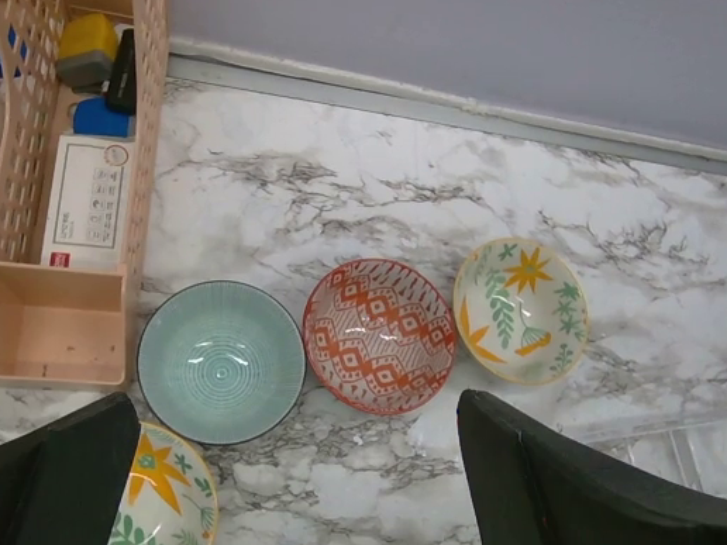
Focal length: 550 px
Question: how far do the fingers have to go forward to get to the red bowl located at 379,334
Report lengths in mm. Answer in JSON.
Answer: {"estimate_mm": 209}

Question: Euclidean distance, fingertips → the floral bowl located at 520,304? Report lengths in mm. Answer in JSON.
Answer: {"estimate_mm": 389}

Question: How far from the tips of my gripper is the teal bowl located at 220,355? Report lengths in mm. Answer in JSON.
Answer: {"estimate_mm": 264}

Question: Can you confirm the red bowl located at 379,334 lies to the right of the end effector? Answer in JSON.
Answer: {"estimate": true}

